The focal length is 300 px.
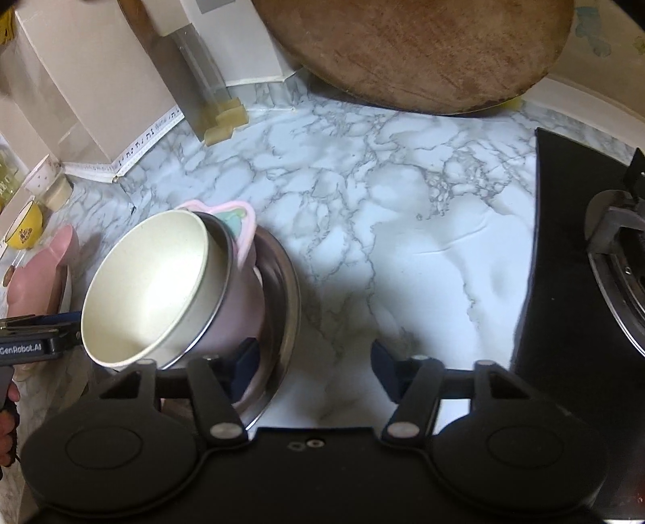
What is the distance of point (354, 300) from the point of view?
227 millimetres

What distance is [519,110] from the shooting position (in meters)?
0.314

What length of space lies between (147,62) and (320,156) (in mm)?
316

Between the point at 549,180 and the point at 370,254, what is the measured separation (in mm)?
219

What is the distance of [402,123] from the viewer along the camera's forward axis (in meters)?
0.339

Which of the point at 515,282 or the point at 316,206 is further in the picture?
the point at 316,206

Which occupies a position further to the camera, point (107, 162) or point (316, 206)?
point (107, 162)

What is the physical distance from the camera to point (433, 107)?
1.064 feet

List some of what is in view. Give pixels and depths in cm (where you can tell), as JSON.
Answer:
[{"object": "metal basin", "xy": [288, 282]}, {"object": "cream bowl", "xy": [161, 282], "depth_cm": 18.1}, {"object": "pink cup", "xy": [238, 319]}]

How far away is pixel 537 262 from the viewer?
7.72 inches

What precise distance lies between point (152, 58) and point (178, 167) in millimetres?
186

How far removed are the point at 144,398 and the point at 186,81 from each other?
480 millimetres

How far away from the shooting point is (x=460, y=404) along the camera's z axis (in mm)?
151

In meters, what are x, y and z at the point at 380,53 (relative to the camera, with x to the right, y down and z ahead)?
(0.078, -0.269, 0.287)

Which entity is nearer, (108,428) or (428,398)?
(108,428)

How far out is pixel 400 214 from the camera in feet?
0.856

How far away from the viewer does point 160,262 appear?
7.14 inches

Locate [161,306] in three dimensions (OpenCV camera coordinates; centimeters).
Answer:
(-10.2, 2.1, 17.7)
